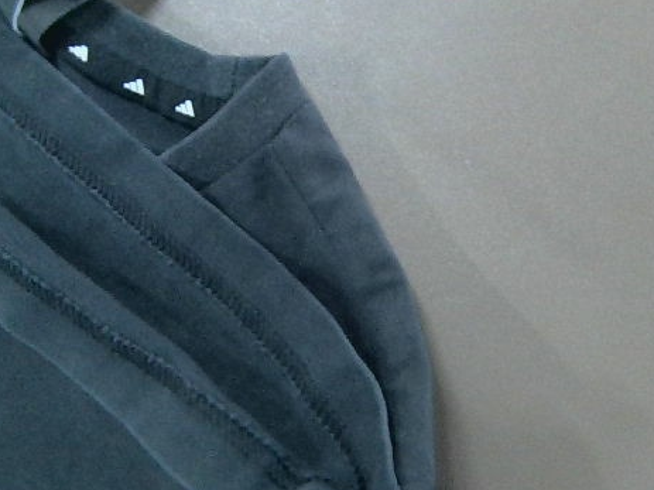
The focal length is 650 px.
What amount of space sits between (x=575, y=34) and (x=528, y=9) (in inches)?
0.60

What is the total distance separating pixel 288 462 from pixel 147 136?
0.108 metres

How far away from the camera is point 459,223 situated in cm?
19.0

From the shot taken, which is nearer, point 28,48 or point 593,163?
point 593,163

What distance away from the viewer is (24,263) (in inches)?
7.73

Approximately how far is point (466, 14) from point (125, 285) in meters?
0.129

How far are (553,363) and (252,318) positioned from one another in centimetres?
8.5

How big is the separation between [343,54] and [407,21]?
0.069ft

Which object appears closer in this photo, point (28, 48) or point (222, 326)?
point (222, 326)

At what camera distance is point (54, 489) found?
0.191 metres

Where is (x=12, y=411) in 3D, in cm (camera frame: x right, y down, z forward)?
(-9.8, 5.2, 19.8)

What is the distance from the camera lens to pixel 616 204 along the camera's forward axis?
0.606 ft

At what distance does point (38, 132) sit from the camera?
7.97 inches

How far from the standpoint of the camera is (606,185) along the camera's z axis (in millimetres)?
185

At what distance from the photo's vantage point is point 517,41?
0.634 feet

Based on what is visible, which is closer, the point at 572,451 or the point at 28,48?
the point at 572,451

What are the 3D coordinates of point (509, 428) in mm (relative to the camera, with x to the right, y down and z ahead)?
(51, 51, 182)

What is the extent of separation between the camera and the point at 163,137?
204 mm

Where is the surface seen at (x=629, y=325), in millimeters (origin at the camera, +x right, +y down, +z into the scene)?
(83, 22, 180)

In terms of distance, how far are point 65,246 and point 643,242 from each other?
168 mm

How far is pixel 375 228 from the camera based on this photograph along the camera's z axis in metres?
0.188
